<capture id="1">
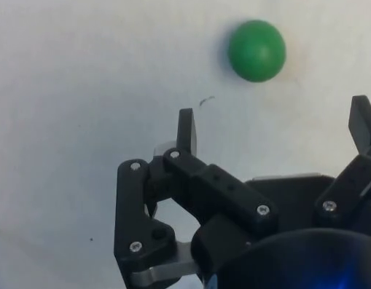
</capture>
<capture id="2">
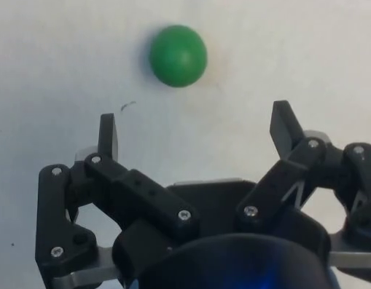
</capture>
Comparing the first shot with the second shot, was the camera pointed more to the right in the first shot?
no
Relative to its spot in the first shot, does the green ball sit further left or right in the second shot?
left
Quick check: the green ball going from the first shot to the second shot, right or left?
left
